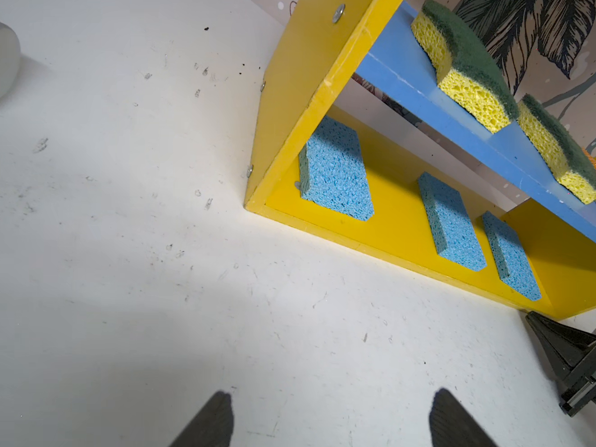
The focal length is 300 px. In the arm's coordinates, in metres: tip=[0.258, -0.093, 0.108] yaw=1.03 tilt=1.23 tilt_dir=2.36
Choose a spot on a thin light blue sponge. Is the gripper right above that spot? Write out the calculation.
Thin light blue sponge: pixel (510, 257)
Spot straight below the gripper: (218, 445)
Gap right in the image ≈ 0.365 m
Gap up in the image ≈ 0.229 m
Image right, in the arm's axes = (cos(yaw), sin(yaw)) = (cos(1.03), sin(1.03)) = (0.515, 0.857)
Image up, in the arm's axes = (-sin(yaw), cos(yaw)) = (-0.857, 0.515)
Move = gap right * image right + gap up * image up = 0.365 * (0.515, 0.857) + 0.229 * (-0.857, 0.515) = (-0.008, 0.431) m
Target = tip + move = (0.258, -0.093) + (-0.008, 0.431) = (0.250, 0.338) m
Distance to move = sqrt((-0.008)^2 + 0.431^2) = 0.431 m
Lined up (within 0.02 m)? 0.431 >= 0.02, so no
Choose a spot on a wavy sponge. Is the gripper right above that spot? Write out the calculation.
Wavy sponge: pixel (471, 80)
Spot straight below the gripper: (218, 445)
Gap right in the image ≈ 0.074 m
Gap up in the image ≈ 0.175 m
Image right, in the arm's axes = (cos(yaw), sin(yaw)) = (cos(1.03), sin(1.03)) = (0.515, 0.857)
Image up, in the arm's axes = (-sin(yaw), cos(yaw)) = (-0.857, 0.515)
Move = gap right * image right + gap up * image up = 0.074 * (0.515, 0.857) + 0.175 * (-0.857, 0.515) = (-0.112, 0.154) m
Target = tip + move = (0.258, -0.093) + (-0.112, 0.154) = (0.146, 0.061) m
Distance to move = sqrt((-0.112)^2 + 0.154^2) = 0.190 m
Lined up (within 0.02 m)? 0.190 >= 0.02, so no
